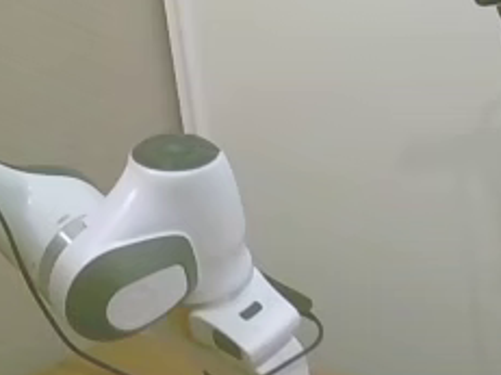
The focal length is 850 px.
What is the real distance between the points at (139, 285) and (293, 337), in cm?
16.3
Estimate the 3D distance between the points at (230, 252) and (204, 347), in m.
0.132
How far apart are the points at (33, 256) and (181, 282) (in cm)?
11.8
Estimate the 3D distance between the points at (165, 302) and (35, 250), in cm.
11.0
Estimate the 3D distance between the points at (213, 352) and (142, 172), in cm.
21.1
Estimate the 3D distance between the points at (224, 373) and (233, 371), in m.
0.019
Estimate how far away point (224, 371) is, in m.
0.789
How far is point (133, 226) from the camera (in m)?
0.642
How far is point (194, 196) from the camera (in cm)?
65.4
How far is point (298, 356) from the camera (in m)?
0.735
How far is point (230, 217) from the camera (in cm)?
68.5
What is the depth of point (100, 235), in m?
0.638
